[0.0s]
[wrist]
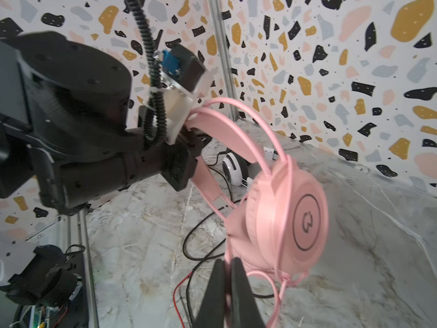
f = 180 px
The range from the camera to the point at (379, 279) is 32.3 cm.
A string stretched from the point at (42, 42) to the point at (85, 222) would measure 64.5 cm.
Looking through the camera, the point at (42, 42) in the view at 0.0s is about 12.6 cm away.
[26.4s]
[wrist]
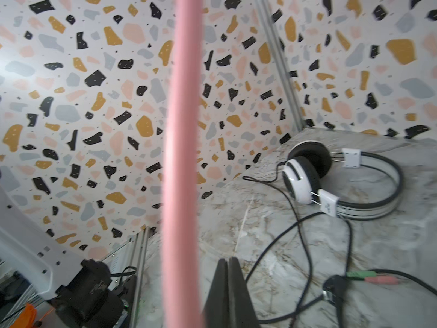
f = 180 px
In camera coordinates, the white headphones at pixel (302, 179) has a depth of 36.1 cm.
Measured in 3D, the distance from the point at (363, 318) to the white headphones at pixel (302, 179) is 20.6 cm.
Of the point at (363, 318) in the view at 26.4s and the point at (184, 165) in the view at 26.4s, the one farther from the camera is the point at (363, 318) in the view at 26.4s.
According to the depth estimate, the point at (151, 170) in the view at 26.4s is 67.9 cm from the camera.
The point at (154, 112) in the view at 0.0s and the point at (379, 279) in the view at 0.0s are 45.8 cm apart.
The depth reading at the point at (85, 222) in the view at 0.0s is 62.7 cm.
